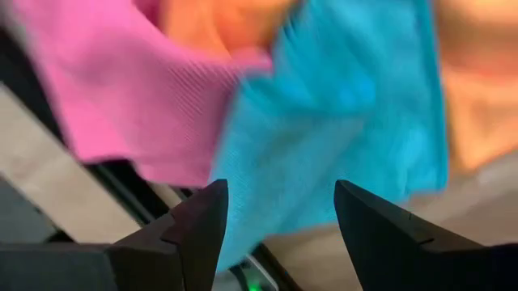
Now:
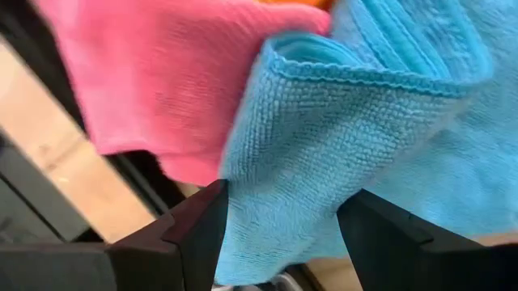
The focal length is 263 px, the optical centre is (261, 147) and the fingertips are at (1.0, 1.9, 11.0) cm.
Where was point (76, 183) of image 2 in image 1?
[46, 190]
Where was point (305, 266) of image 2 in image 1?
[263, 244]
